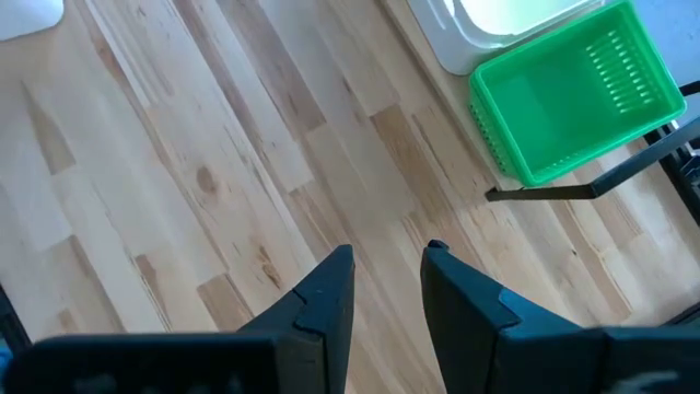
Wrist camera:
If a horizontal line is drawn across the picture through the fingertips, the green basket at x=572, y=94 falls above it.
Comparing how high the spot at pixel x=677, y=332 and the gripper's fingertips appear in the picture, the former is lower.
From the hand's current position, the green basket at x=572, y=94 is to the right.
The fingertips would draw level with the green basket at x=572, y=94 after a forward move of 11.1in.
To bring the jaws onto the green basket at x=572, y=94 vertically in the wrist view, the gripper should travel 1.1in up.
